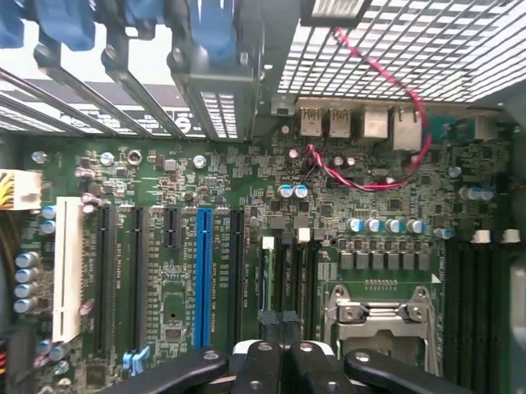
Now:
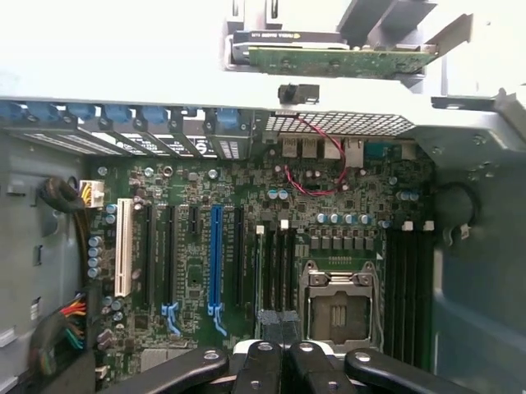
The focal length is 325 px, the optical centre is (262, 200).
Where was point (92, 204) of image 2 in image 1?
[16, 205]
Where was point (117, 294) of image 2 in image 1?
[55, 338]
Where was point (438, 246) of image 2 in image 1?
[518, 264]
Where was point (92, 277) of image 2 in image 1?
[22, 311]
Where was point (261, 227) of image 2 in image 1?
[270, 239]
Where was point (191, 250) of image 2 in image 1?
[169, 272]
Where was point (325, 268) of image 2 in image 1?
[360, 296]
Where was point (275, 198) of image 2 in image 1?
[290, 196]
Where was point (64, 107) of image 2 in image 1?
out of view
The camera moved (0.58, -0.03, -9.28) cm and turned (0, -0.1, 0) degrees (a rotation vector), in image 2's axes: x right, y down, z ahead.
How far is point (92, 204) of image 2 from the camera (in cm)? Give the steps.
Match in image 1: (16, 205)
Lens distortion: small
With the camera's turn undone = (16, 205) rotated by (0, 0.1, 0) degrees = (17, 205)
Shift in x = 17 - 92 = -75 px
Pixels from centre = 17 - 262 = -245 px
Depth = (focal length · move right - pixels from centre · move ahead) / shift = (325 · 0.58 - (-245) · (-9.28)) / (-75) = (188.5 - 2273.6) / (-75) = -2085.1 / (-75) = 27.8 cm
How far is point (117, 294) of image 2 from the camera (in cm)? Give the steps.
Match in image 1: (55, 338)
Lens distortion: small
With the camera's turn undone = (55, 338) rotated by (0, 0.1, 0) degrees = (56, 338)
Shift in x = 56 - 117 = -61 px
Pixels from centre = 56 - 262 = -206 px
Depth = (focal length · move right - pixels from centre · move ahead) / shift = (325 · 0.58 - (-206) · (-9.28)) / (-61) = (188.5 - 1911.68) / (-61) = -1723.18 / (-61) = 28.2 cm
